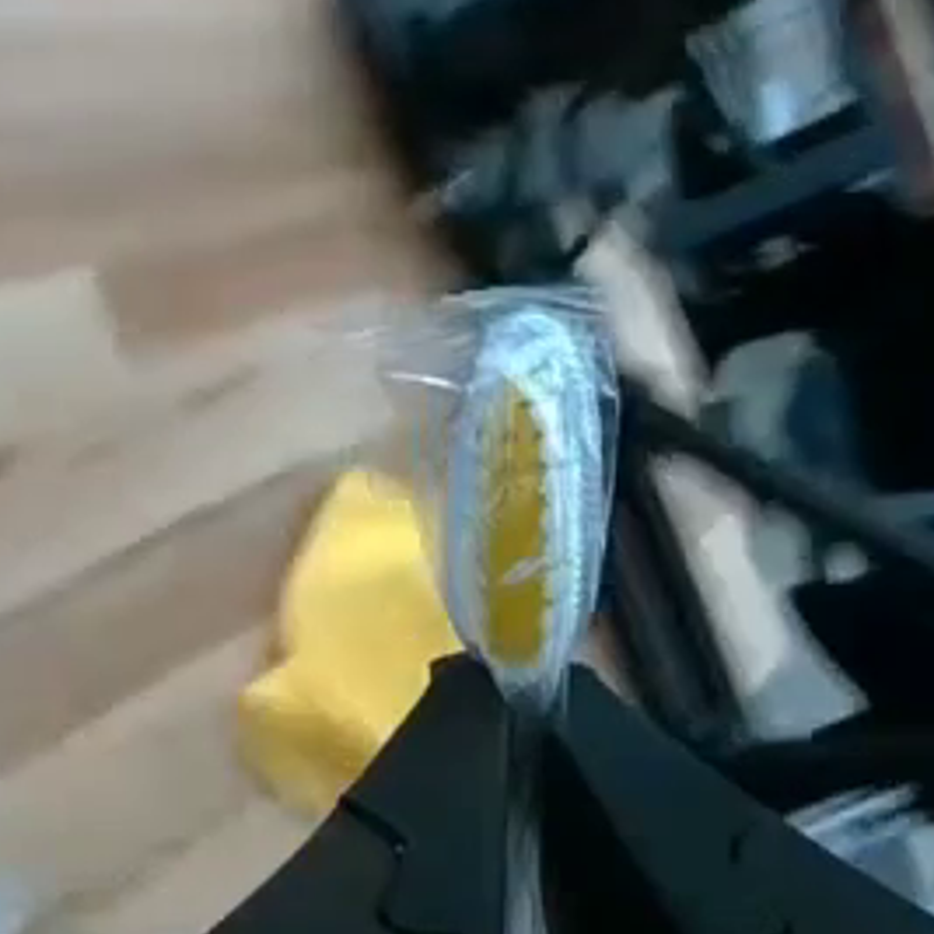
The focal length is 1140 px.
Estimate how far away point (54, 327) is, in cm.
36.0
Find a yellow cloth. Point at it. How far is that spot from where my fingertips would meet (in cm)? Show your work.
Where the fingertips would meet: pixel (503, 722), depth ≈ 11.0 cm
Yellow cloth: pixel (365, 624), depth ≈ 40.5 cm
Forward = object depth - fingertip depth = 40.5 - 11.0 = 29.5 cm
Right of the fingertips ≈ -2.2 cm
Down from the fingertips ≈ 1.7 cm
Straight-line distance = sqrt(forward^2 + right^2 + down^2) = sqrt(29.5^2 + (-2.2)^2 + 1.7^2) = 29.6 cm
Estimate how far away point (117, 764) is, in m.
0.343
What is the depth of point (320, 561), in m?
0.408
